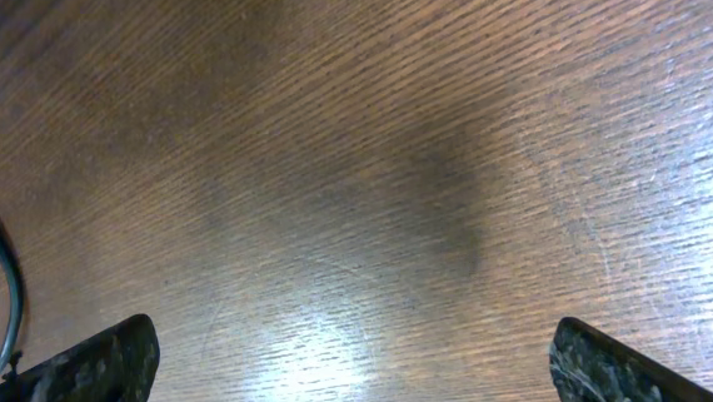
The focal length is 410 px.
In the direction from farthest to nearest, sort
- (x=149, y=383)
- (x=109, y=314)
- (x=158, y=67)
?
(x=109, y=314)
(x=158, y=67)
(x=149, y=383)

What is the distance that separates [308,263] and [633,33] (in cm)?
12.1

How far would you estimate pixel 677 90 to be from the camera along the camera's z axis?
9.7cm

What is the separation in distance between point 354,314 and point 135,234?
0.106 meters

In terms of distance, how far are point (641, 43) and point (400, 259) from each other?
0.294ft

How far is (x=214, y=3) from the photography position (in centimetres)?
13.2

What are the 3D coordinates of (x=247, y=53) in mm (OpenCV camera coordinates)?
(-36, -49, 134)

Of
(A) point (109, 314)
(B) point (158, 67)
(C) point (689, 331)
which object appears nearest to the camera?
(C) point (689, 331)

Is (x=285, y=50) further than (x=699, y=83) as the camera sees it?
Yes

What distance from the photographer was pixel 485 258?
128 millimetres

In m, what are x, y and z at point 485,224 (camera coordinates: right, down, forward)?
(0.040, 0.007, 0.124)

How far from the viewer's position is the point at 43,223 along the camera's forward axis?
0.205 metres

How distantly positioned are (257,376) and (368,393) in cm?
5.4

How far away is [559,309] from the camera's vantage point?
125 mm

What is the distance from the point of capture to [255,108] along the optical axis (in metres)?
0.140

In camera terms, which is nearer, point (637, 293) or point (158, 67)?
point (637, 293)

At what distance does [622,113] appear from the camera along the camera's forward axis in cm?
10.3

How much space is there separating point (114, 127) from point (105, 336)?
114mm

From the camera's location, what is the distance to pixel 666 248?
109 mm

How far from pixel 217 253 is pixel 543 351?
127 millimetres

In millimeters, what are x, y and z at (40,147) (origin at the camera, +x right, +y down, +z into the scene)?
(-146, -25, 186)

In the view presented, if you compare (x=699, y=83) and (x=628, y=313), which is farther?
(x=628, y=313)

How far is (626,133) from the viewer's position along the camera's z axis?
104mm
